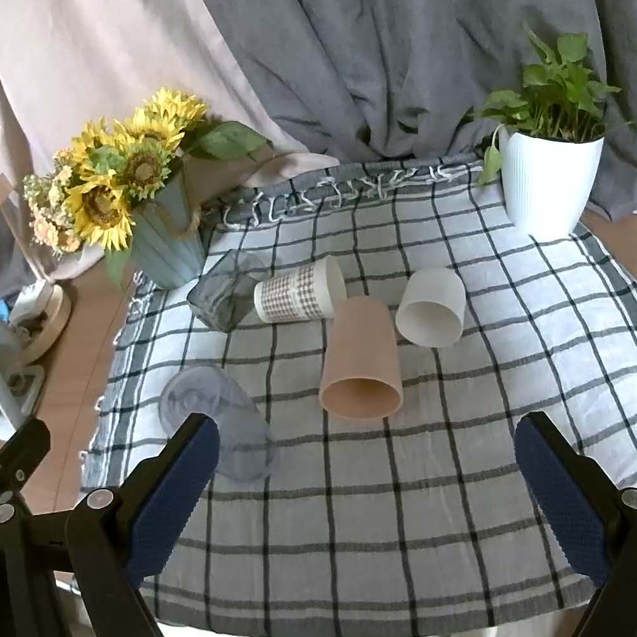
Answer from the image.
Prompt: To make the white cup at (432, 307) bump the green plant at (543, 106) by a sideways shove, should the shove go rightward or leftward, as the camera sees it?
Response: rightward

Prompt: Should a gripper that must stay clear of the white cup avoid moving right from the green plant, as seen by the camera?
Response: no

